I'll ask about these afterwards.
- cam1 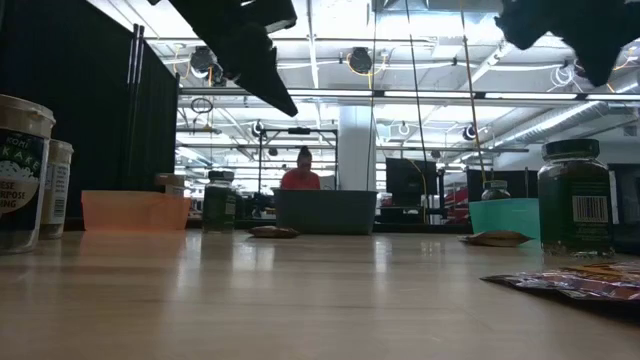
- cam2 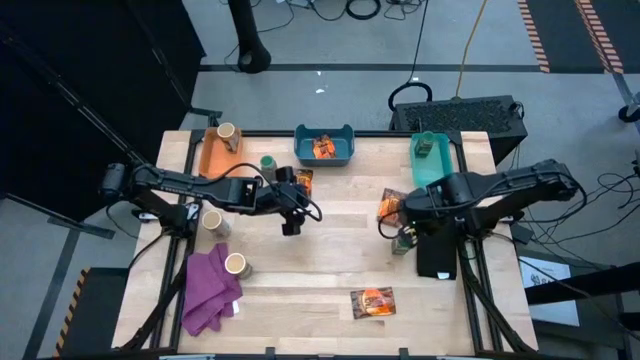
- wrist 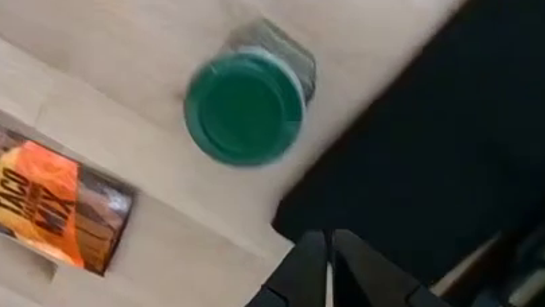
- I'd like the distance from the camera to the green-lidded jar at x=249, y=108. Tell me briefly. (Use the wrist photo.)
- Maybe 6.3 in.
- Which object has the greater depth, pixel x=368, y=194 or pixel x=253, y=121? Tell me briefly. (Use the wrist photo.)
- Looks like pixel x=368, y=194.
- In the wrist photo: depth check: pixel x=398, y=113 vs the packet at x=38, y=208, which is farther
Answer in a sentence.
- That's the packet at x=38, y=208.
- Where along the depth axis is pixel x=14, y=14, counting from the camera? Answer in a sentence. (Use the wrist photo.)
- The depth is 10.4 in.
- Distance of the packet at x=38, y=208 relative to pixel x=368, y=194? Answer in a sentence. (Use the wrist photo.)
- My estimate is 8.8 in.
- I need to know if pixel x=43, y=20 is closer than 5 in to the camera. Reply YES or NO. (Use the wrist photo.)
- NO
